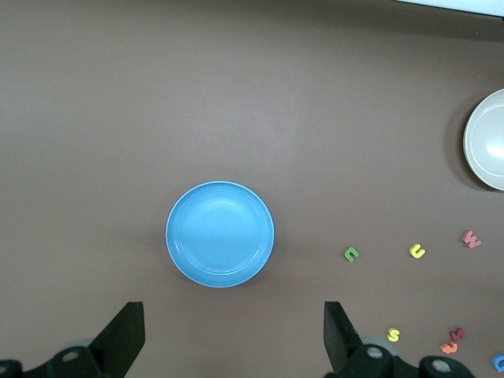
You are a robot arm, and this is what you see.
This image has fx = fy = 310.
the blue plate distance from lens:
578 millimetres
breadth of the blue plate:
200 millimetres
